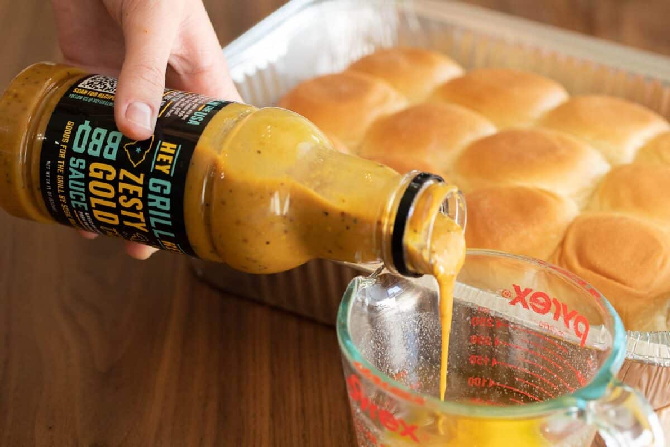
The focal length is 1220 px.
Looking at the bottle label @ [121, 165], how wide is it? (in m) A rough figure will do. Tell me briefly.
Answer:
Roughly 0.06 meters.
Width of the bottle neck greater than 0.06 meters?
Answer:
no
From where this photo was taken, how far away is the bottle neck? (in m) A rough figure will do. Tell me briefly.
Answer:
Its depth is about 0.47 meters.
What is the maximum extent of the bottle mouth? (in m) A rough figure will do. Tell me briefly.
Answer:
Roughly 0.04 meters.
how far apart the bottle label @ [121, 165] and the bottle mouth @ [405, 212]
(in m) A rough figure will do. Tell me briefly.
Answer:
It's about 0.12 meters.
